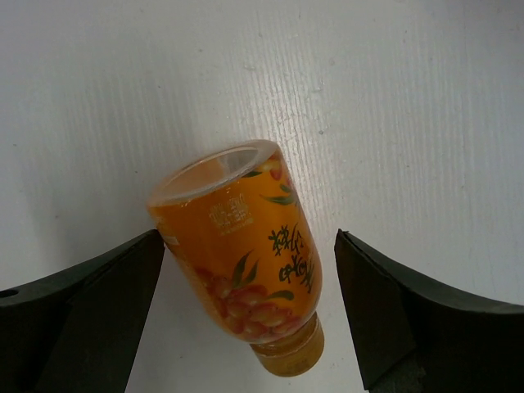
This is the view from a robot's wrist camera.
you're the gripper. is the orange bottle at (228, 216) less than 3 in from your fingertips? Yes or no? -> yes
